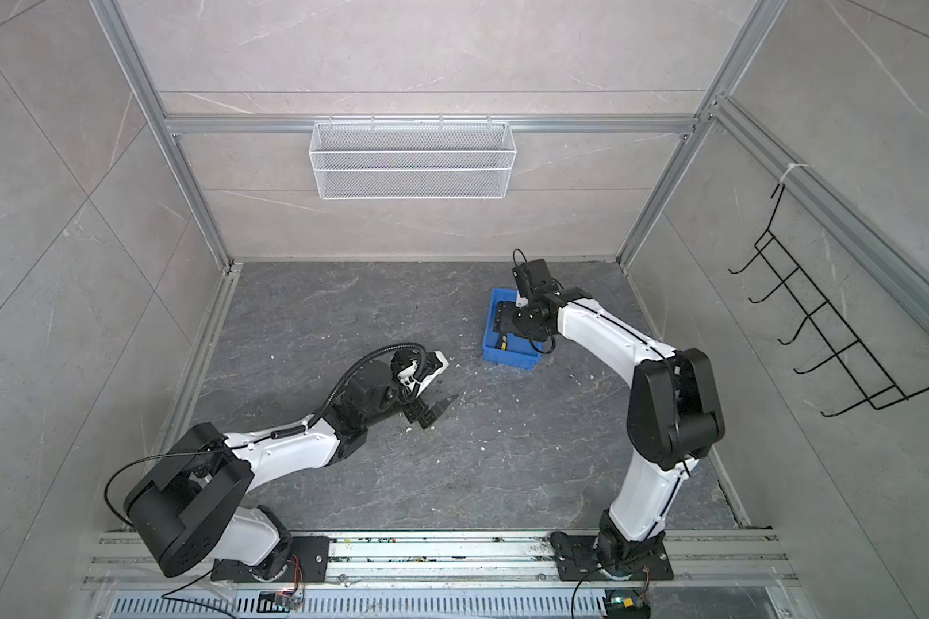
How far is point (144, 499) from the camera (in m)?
0.445
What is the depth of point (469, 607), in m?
0.710
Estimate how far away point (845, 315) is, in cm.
65.8
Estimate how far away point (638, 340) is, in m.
0.563
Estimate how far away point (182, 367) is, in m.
1.065
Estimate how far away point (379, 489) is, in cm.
83.1
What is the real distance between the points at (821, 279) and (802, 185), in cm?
16.0
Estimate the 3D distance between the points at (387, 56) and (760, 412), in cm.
101.4
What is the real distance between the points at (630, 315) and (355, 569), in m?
0.900
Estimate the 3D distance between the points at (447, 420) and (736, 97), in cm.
91.1
